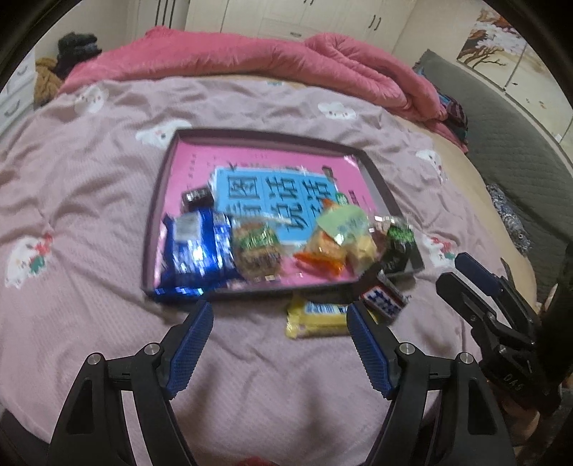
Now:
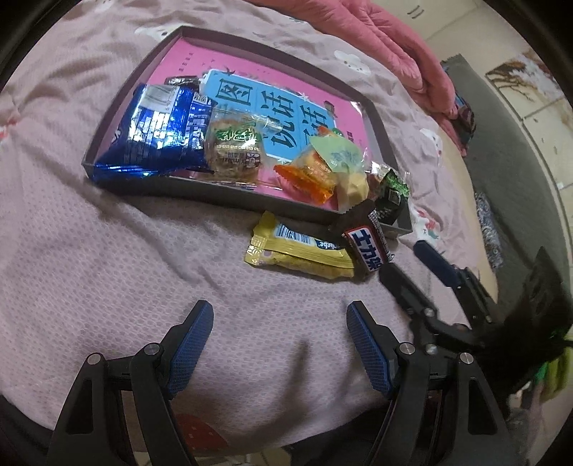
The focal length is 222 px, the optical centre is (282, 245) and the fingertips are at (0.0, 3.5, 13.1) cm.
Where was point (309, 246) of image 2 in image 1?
[333, 315]
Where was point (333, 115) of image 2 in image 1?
[333, 179]
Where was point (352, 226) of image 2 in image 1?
[366, 289]
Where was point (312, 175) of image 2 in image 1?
[325, 254]
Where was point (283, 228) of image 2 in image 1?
[311, 305]
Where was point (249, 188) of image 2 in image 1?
[277, 282]
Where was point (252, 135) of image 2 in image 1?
[269, 238]
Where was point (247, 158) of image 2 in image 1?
[269, 259]
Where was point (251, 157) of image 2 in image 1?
[273, 257]
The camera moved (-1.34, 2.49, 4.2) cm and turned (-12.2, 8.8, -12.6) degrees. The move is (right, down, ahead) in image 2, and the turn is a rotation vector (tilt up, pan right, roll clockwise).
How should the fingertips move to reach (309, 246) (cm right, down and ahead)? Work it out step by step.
Same point in image 1: (333, 315)
Lens distortion: too large to triangulate
Depth by eye ≈ 16.1 cm
Right of the camera = (x − centre x) × depth / focal length = (309 − 282) × 16.1 / 222 = 2.0 cm
Down from the camera = (y − centre y) × depth / focal length = (246 − 245) × 16.1 / 222 = 0.1 cm
Offset = (right, down, depth) − fingertips = (2.0, 0.1, 16.1) − (0.0, 3.5, 13.1) = (2.0, -3.4, 3.0) cm
Between the fingers? no
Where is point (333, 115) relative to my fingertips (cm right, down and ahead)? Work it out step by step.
Same point in image 1: (333, 179)
Lens distortion: too large to triangulate
Depth by eye ≈ 25.5 cm
Right of the camera ≈ 6.9 cm
Down from the camera ≈ -17.5 cm
Offset = (right, down, depth) − fingertips = (6.9, -17.5, 25.5) − (0.0, 3.5, 13.1) = (6.9, -21.0, 12.4) cm
Between the fingers? no
